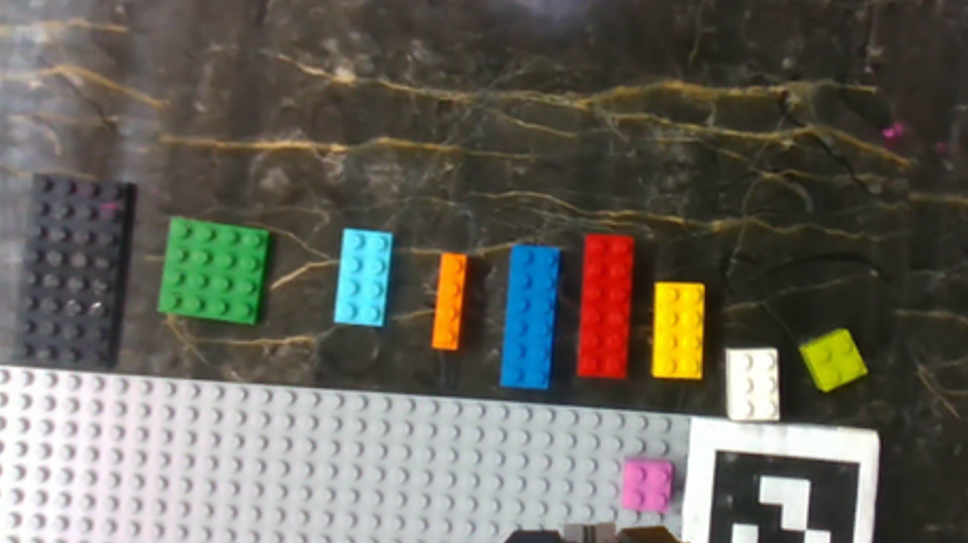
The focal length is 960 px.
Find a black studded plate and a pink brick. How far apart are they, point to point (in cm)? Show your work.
Black studded plate: at (75, 270), depth ≈ 32.4 cm
Pink brick: at (648, 482), depth ≈ 32.6 cm
Difference across the image ≈ 20.6 cm
Depth difference = 32.6 − 32.4 = 0.2 cm
Total distance = √(difference across the image² + depth difference²) = √(20.6² + 0.2²) = 20.6 cm
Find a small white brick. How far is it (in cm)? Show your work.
Position in the image: (752, 382)
Edges: (753, 348), (753, 418)
Size in pixels = 418 − 348 = 70 px
Real size ≈ 2.4 cm
Depth = focal length × real size ÷ size in pixels = 960 × 2.4 ÷ 70 = 32.9 cm
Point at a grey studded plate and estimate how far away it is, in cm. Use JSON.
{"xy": [240, 510], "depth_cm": 32.7}
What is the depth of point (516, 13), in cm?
33.3
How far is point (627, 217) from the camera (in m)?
0.333
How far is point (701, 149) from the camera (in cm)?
33.4
